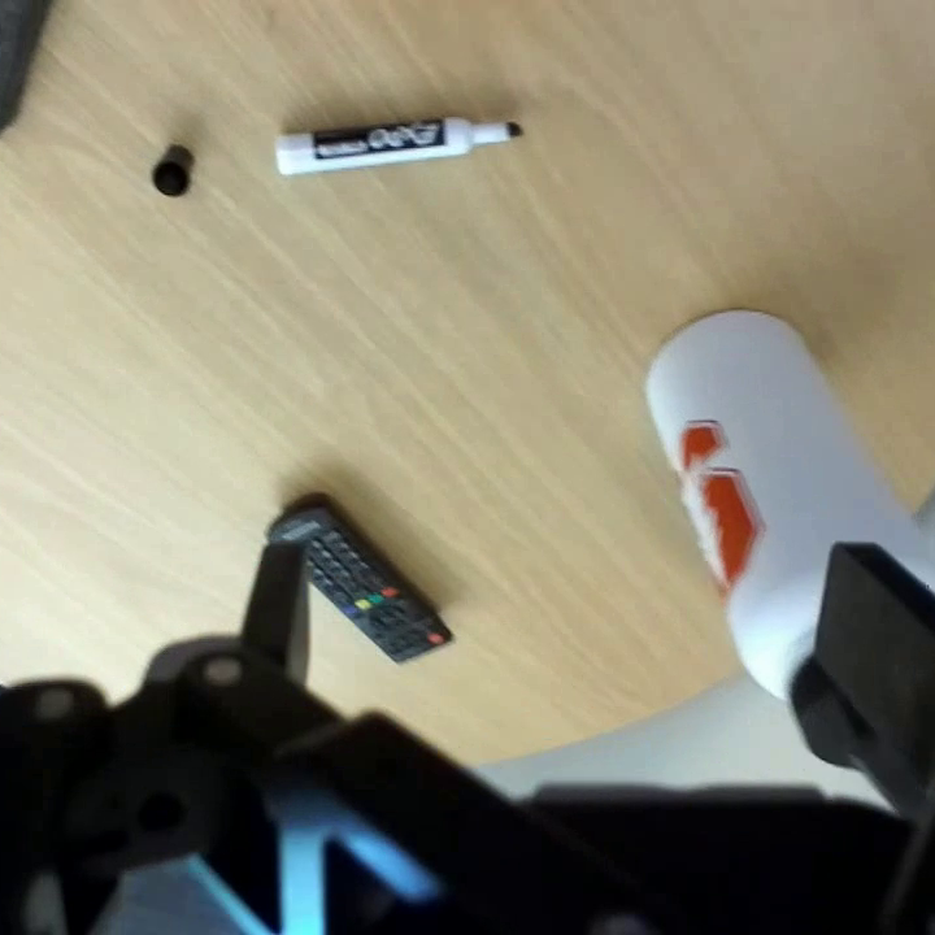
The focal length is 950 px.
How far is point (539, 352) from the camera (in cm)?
54.9
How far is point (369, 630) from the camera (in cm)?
67.1
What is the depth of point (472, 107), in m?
0.458
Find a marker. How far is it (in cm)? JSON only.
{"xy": [355, 147], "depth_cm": 46.3}
